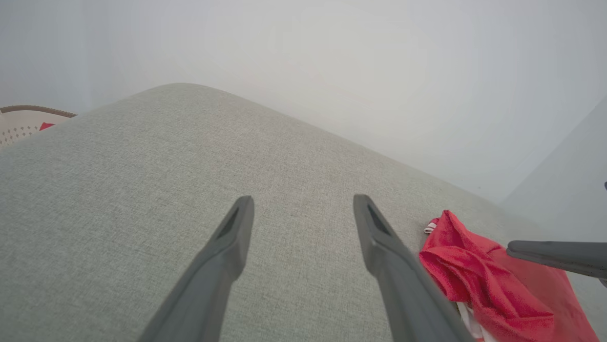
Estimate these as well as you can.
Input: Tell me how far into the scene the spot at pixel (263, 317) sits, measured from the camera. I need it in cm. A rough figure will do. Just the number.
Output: 20
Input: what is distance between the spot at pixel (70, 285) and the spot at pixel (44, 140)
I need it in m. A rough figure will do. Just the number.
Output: 0.19
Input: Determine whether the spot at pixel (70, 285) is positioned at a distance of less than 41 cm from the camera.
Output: Yes.
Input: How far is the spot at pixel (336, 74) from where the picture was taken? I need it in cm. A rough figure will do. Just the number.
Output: 55
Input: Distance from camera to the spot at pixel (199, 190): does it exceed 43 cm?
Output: No.
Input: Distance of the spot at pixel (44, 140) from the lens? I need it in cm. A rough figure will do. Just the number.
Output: 27
